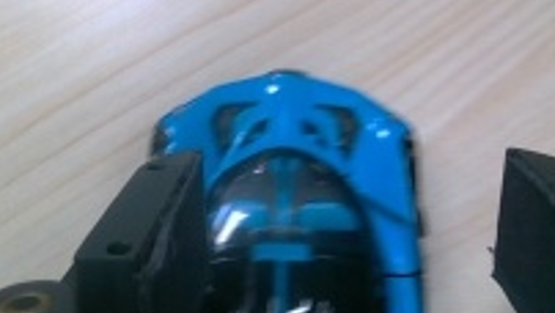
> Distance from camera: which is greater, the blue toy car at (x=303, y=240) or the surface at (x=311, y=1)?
Comparing the blue toy car at (x=303, y=240) with the surface at (x=311, y=1), the object at greater depth is the surface at (x=311, y=1).
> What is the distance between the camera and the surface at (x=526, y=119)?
The distance between the camera and the surface at (x=526, y=119) comes out to 0.18 m.
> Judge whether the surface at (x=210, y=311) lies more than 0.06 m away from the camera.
Yes
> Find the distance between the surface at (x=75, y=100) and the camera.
The depth at the surface at (x=75, y=100) is 0.18 m.
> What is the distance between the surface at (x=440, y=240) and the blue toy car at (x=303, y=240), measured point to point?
The 3D distance between the surface at (x=440, y=240) and the blue toy car at (x=303, y=240) comes to 0.05 m.
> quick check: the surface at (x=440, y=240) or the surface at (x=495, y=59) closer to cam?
Depth-wise, of the surface at (x=440, y=240) and the surface at (x=495, y=59), the nearer is the surface at (x=440, y=240).
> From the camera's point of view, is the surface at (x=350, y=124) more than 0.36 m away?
No
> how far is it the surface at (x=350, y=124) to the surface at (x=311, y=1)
The actual distance between the surface at (x=350, y=124) and the surface at (x=311, y=1) is close to 0.07 m.
